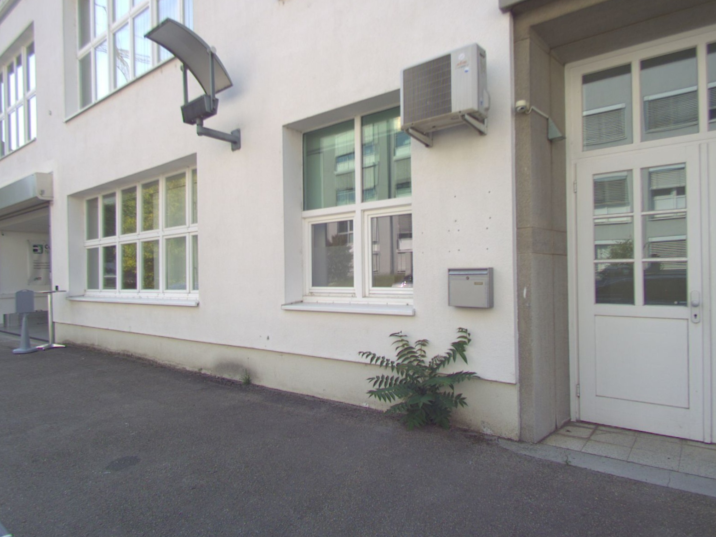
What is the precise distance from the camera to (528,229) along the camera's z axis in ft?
12.5

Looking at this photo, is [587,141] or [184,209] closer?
[587,141]

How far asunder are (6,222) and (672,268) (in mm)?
16079

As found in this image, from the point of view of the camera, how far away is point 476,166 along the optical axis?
395 cm

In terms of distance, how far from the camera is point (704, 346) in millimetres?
3751

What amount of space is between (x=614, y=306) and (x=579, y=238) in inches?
25.3

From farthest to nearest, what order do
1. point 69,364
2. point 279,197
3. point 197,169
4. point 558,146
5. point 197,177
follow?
1. point 69,364
2. point 197,177
3. point 197,169
4. point 279,197
5. point 558,146

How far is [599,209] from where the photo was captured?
4201mm

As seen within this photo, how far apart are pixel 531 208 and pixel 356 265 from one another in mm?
2005

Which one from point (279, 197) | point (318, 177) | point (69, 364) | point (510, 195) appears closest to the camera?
point (510, 195)

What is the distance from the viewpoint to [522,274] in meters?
3.84

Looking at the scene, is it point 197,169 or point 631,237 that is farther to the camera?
point 197,169

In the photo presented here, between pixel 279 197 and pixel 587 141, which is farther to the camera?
pixel 279 197

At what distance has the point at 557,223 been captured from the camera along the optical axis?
413 cm

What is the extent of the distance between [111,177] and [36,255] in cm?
952

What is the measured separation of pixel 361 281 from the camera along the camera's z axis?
16.7 ft

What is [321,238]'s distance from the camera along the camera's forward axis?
19.3ft

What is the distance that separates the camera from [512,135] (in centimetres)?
377

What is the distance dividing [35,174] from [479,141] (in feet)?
32.1

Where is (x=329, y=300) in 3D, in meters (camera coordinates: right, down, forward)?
(-0.34, 0.37, 5.34)

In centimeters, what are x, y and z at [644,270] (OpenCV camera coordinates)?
(237, 2, 398)

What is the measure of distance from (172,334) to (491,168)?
5206 millimetres

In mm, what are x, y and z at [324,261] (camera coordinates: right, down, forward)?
(-440, -88, 5907)
